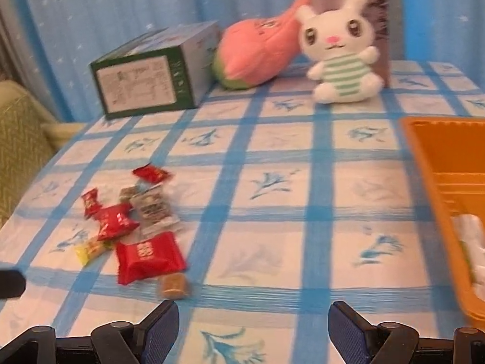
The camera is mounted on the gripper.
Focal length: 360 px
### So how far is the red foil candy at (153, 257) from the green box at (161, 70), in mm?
409 mm

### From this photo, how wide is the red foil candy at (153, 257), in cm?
3.6 cm

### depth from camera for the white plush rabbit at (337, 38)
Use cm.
50.1 cm

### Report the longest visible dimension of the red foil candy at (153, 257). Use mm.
62 mm

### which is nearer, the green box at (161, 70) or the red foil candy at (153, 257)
The red foil candy

